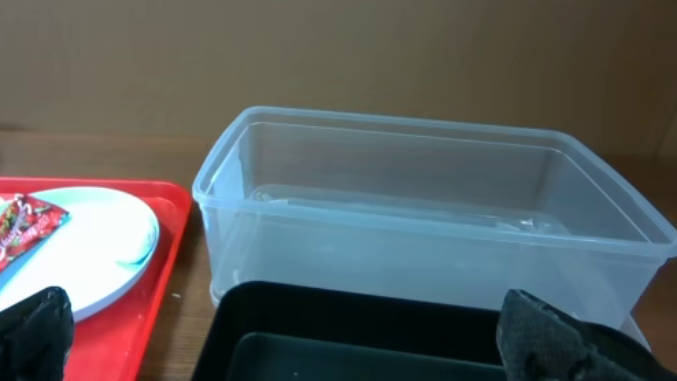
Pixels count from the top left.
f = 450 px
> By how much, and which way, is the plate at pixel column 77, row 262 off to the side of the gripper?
18.0 cm to the left or so.
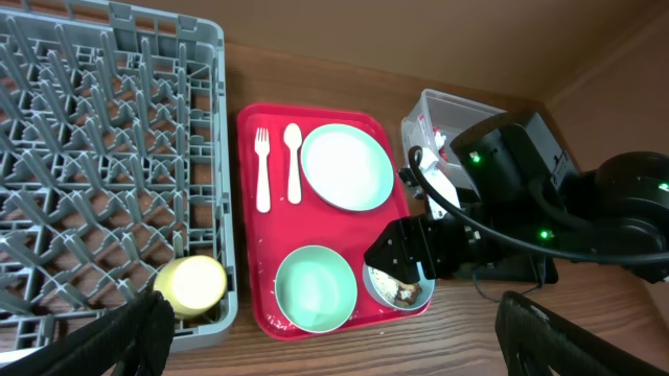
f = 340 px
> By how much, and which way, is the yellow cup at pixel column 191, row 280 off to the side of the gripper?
15.2 cm to the left or so.
